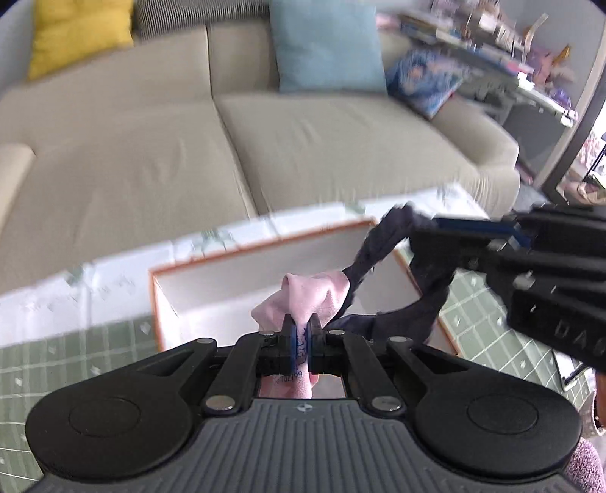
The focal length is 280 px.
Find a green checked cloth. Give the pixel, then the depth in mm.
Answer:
(76, 360), 295 mm

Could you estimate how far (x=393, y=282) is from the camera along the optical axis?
1.187 ft

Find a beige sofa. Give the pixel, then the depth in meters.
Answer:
[322,144], 0.663 meters

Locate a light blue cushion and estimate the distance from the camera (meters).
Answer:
(325,45), 0.788 meters

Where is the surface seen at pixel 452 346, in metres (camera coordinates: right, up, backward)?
(0.160, -0.100, -0.265)

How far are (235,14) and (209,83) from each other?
0.29m

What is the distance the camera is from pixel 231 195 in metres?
0.55

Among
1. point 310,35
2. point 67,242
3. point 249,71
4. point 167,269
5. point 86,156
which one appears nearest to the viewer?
point 167,269

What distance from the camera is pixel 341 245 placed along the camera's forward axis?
40.4 centimetres

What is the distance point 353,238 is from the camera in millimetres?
403

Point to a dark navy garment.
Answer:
(383,242)

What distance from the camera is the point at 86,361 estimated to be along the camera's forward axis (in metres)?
0.30

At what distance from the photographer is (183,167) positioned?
0.57 m

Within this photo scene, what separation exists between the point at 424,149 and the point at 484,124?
37.8cm

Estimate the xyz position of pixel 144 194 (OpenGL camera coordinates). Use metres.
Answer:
(-0.329, 0.122, -0.508)

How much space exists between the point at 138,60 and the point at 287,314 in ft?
3.38

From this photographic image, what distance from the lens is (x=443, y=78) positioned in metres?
0.83

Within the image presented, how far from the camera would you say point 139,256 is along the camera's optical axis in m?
0.42

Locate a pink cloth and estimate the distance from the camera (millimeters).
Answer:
(306, 292), 149 millimeters

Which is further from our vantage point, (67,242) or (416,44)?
(416,44)

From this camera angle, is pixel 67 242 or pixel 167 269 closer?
pixel 167 269

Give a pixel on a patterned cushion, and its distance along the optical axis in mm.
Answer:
(424,79), 860 mm

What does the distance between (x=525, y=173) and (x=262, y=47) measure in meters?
2.01
